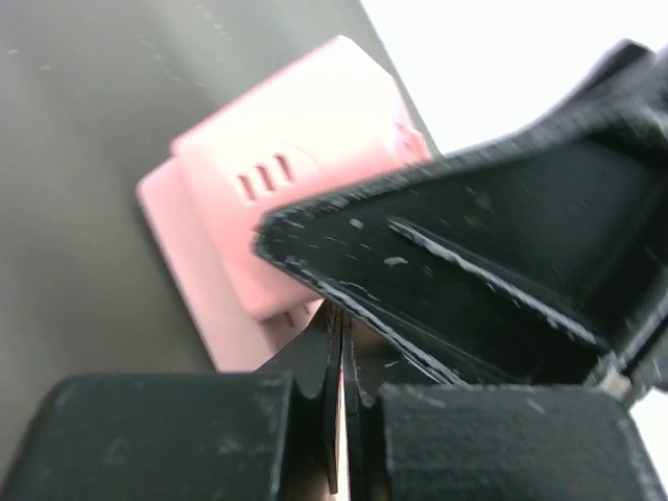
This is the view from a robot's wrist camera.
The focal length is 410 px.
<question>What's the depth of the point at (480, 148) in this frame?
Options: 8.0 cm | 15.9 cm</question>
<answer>8.0 cm</answer>
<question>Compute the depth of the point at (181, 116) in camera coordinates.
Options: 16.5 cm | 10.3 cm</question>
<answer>16.5 cm</answer>
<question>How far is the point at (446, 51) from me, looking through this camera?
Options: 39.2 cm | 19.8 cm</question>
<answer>39.2 cm</answer>
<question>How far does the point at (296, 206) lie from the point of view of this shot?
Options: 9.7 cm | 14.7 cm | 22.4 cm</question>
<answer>9.7 cm</answer>
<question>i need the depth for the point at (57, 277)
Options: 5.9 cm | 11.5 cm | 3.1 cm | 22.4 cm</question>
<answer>11.5 cm</answer>
